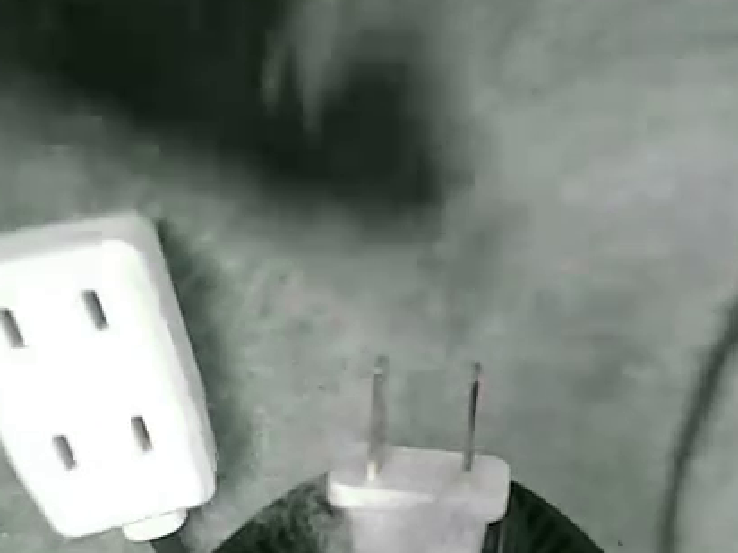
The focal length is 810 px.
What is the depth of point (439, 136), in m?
0.145
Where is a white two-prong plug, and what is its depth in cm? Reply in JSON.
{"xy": [414, 514], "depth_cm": 11.6}
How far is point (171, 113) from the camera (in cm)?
13.3
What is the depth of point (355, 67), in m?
0.137
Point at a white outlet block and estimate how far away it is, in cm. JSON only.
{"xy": [74, 374], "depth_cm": 12.5}
